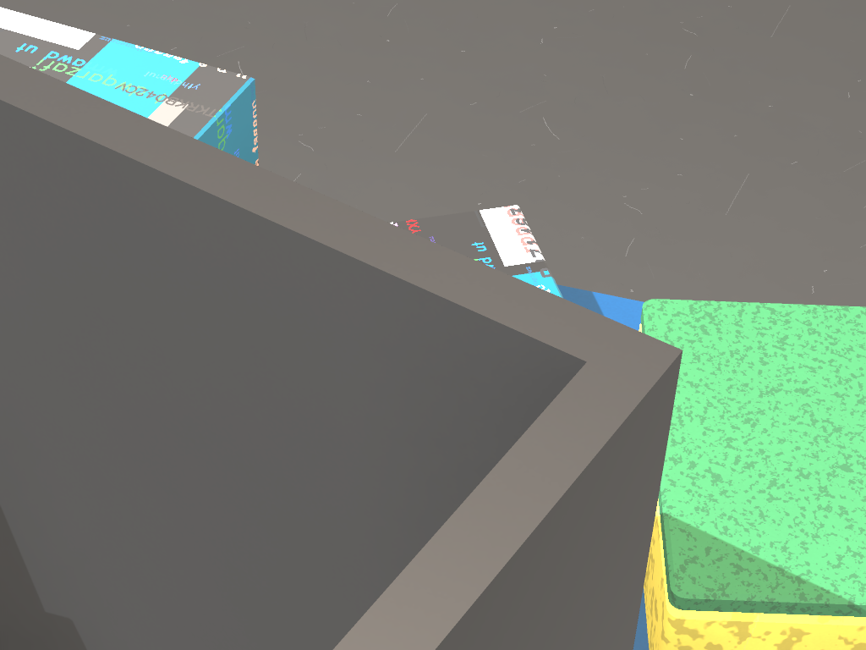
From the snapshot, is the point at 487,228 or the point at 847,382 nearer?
the point at 847,382

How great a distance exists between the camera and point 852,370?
1.439 ft

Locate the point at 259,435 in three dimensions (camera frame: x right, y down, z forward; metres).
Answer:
(-0.029, 0.018, 0.297)

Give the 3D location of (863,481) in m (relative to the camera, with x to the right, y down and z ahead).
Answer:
(0.100, 0.036, 0.410)

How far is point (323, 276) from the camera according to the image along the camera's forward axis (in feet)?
0.87

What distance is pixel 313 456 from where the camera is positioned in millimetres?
292

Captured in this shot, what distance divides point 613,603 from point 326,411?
0.180 feet

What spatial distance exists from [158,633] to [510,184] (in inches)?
57.80

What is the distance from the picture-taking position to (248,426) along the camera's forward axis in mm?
298

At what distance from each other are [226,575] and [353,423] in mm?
63

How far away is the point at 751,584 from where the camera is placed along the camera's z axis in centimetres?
38.6

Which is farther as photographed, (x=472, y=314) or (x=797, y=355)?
(x=797, y=355)

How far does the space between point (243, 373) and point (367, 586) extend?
4.4 centimetres

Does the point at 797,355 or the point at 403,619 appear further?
the point at 797,355

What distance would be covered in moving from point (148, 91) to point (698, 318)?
0.501ft

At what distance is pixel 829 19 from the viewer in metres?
2.06

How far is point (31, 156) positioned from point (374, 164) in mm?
1540

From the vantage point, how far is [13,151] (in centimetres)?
29.2

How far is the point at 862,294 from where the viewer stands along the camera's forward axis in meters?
1.69

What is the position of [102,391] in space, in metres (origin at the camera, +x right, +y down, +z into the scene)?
(-0.059, 0.012, 0.317)

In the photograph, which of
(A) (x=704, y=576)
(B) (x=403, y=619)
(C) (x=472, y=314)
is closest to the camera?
(B) (x=403, y=619)

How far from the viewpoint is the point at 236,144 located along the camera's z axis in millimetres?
467

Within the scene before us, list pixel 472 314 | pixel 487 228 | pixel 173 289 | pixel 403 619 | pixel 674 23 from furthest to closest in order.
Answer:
pixel 674 23
pixel 487 228
pixel 173 289
pixel 472 314
pixel 403 619
